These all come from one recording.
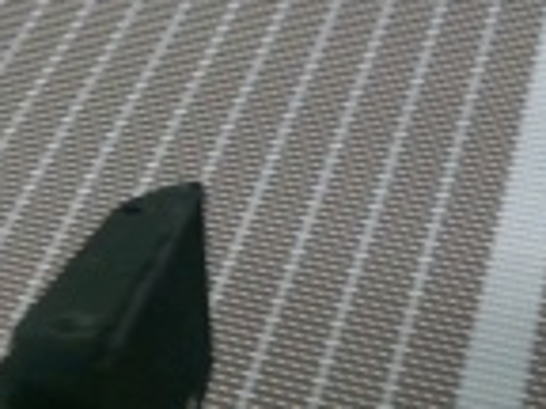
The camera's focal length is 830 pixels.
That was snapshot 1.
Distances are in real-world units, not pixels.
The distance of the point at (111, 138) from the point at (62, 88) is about 22 millimetres.
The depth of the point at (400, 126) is 179 millimetres.
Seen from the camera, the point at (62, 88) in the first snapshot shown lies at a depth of 204 millimetres.
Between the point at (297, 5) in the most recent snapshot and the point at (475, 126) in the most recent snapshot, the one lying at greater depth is the point at (297, 5) in the most recent snapshot.
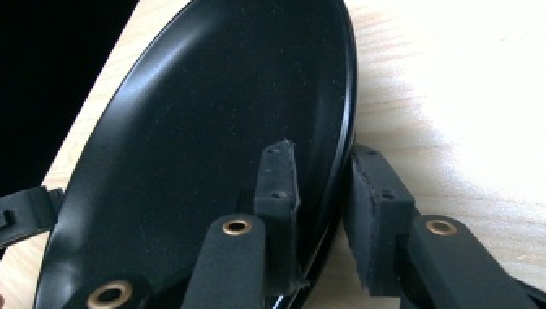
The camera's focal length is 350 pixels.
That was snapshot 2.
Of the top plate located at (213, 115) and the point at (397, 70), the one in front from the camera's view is the point at (397, 70).
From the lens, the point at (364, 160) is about 90 millimetres away.
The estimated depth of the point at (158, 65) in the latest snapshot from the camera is 246 millimetres.
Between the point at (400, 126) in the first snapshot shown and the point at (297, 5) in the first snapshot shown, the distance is 46 millimetres.
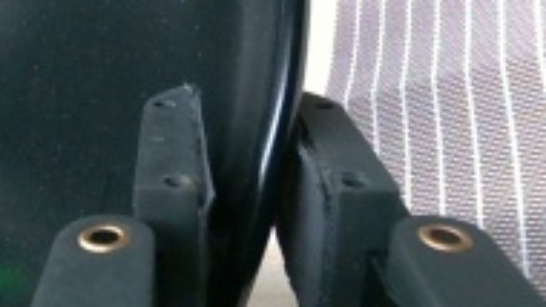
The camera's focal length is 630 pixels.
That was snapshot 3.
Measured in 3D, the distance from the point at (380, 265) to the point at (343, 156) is 15 millimetres.
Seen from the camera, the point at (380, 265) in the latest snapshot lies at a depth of 76 millimetres.
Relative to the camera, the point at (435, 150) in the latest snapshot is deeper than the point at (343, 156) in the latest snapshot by 161 millimetres.
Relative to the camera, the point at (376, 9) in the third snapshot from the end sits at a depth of 198 millimetres.
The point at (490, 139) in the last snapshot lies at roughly 233 millimetres from the camera.
